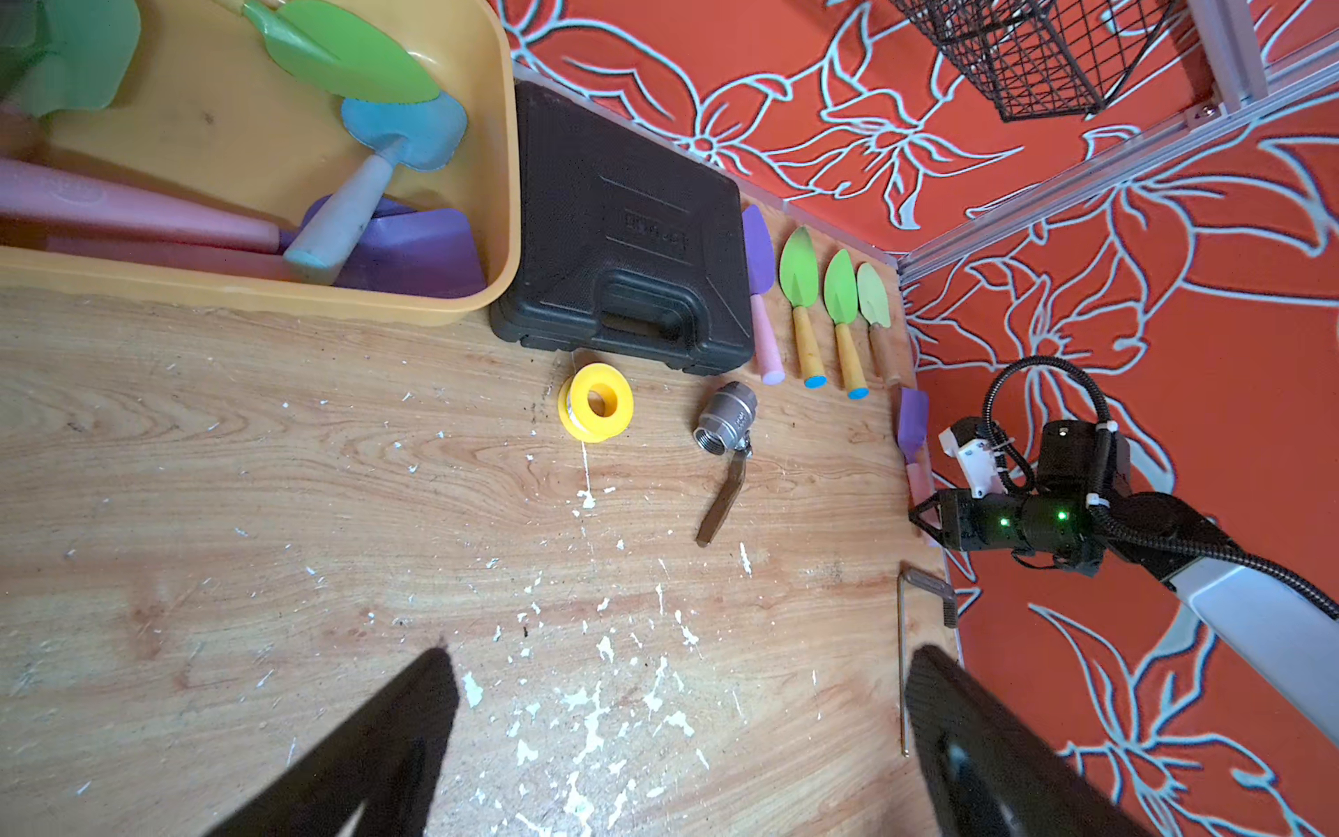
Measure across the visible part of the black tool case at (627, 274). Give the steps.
Actual span ≈ 18.6 cm
Edges: (618, 353), (644, 137)
Apparent span = √((644 − 618)² + (353 − 137)²) = 218 px
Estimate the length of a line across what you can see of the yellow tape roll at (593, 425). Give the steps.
Actual span ≈ 5.7 cm
Edges: (578, 370), (612, 437)
Apparent span = √((612 − 578)² + (437 − 370)²) = 75 px
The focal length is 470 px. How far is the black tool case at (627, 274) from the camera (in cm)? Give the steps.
Distance from the camera = focal length × actual span ÷ apparent span = 470 × 18.6 ÷ 218 = 40.1 cm
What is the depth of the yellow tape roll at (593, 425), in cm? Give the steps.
Distance from the camera = focal length × actual span ÷ apparent span = 470 × 5.7 ÷ 75 = 35.7 cm
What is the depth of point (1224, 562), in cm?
38.3
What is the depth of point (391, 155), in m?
0.330
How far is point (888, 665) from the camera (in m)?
0.547
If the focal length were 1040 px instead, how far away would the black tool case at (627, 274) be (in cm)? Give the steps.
Distance from the camera = focal length × actual span ÷ apparent span = 1040 × 18.6 ÷ 218 = 88.7 cm
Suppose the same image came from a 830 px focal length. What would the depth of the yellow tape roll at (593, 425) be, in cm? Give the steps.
Distance from the camera = focal length × actual span ÷ apparent span = 830 × 5.7 ÷ 75 = 63.1 cm
